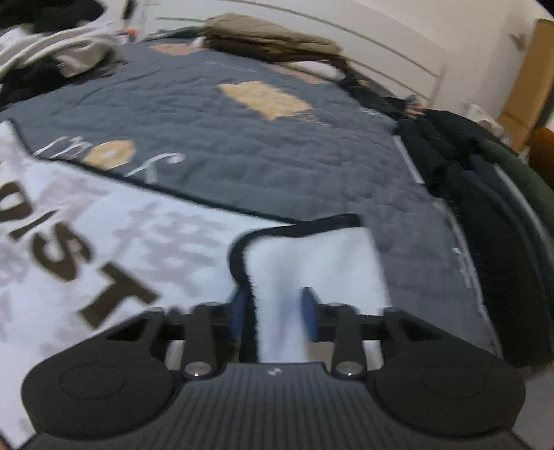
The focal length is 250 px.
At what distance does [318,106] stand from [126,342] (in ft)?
2.199

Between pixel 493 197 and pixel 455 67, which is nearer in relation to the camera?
pixel 493 197

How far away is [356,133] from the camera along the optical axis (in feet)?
1.683

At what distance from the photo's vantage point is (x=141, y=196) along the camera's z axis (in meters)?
0.203

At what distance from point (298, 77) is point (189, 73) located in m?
0.456

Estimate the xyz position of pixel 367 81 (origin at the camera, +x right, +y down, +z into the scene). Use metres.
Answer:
(0.490, -0.790, 1.128)

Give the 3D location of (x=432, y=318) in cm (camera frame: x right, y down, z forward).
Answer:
(14.7, 8.0, 19.7)

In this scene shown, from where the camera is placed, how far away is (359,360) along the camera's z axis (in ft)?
0.200

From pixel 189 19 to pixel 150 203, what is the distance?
5.134 feet

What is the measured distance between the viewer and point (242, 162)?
28.9 cm

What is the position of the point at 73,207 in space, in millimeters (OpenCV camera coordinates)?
(-167, -20, 167)

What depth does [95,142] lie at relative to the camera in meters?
0.247

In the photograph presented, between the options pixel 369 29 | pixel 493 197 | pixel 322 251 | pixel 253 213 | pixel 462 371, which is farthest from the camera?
pixel 369 29

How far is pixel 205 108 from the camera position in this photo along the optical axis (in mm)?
400

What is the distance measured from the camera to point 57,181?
0.584ft

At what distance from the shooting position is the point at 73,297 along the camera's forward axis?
0.120 metres

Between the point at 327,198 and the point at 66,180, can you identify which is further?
the point at 327,198

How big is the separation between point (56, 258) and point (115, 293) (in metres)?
0.058

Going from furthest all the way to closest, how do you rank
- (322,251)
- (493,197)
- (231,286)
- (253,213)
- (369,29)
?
1. (369,29)
2. (493,197)
3. (253,213)
4. (322,251)
5. (231,286)

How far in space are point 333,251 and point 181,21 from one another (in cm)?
167.0

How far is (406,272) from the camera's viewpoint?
23.2cm

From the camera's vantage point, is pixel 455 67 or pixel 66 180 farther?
pixel 455 67

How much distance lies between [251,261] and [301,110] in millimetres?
467
